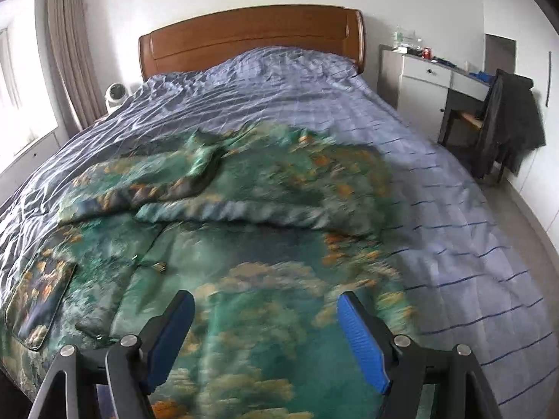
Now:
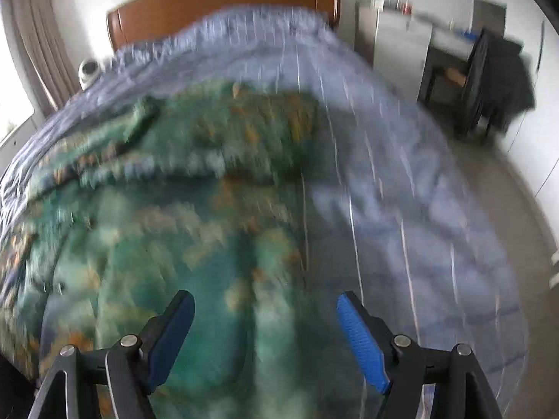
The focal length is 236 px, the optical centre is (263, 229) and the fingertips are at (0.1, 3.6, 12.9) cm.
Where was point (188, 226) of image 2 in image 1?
[306, 282]
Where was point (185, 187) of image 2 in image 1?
[279, 236]
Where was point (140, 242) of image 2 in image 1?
[249, 298]
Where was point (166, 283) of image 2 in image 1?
[294, 346]
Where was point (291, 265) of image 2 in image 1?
[412, 319]
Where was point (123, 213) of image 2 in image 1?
[213, 261]
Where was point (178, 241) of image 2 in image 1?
[302, 300]
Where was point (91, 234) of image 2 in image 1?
[167, 280]
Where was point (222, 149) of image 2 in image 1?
[319, 201]
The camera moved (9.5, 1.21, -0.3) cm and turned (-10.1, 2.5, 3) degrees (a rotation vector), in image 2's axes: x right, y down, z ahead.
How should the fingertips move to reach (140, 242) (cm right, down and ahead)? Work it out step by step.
Same point in image 1: (249, 298)
Lens distortion: too large to triangulate
Depth by eye ≈ 19.5 cm
Right of the camera ≈ -11.3 cm
Down from the camera ≈ 1.2 cm
From the fingertips = (right, down, depth) − fingertips = (-11.3, 1.2, 19.5) − (0.1, 3.6, 12.9) = (-11.4, -2.4, 6.6) cm
Would closing now pinch that exact spot? no
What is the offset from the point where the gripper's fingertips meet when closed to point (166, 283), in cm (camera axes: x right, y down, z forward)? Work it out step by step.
Same point in image 1: (294, 346)
Lens distortion: too large to triangulate
Depth by eye ≈ 17.3 cm
Right of the camera ≈ -7.8 cm
Down from the camera ≈ 4.3 cm
From the fingertips = (right, down, depth) − fingertips = (-7.8, 4.3, 17.3) − (0.1, 3.6, 12.9) = (-7.9, 0.7, 4.4) cm
Would closing now pinch that exact spot? no
